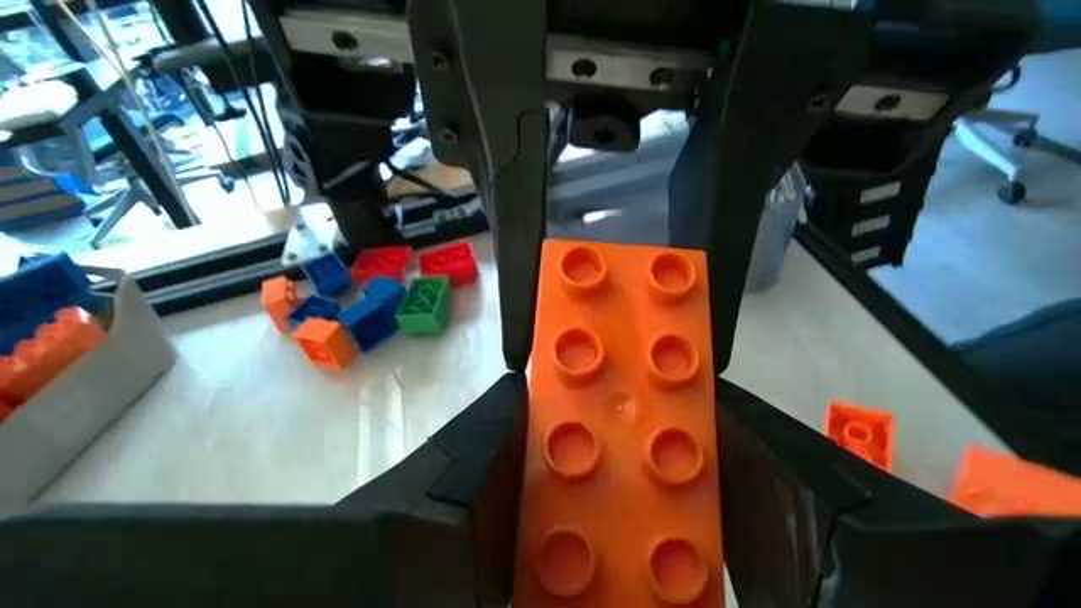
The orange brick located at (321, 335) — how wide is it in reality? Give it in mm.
47
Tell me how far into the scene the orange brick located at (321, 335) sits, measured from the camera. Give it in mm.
411
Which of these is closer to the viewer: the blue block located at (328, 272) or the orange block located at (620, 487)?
orange block
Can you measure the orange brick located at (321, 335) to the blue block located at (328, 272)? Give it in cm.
9.3
